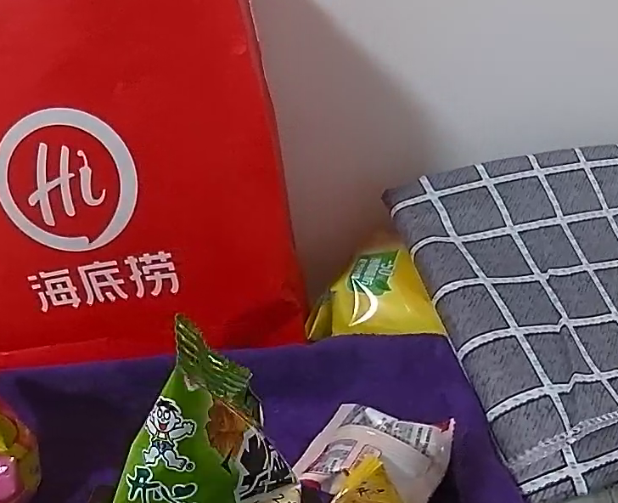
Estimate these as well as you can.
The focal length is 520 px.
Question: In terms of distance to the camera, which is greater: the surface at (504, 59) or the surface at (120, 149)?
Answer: The surface at (504, 59).

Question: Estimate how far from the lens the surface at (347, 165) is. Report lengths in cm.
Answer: Roughly 38.1 cm.

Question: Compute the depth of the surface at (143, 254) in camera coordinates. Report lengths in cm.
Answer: Roughly 27.9 cm.

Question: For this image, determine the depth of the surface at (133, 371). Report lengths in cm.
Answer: Roughly 30.0 cm.

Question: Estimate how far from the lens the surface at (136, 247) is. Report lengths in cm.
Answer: Roughly 27.6 cm.

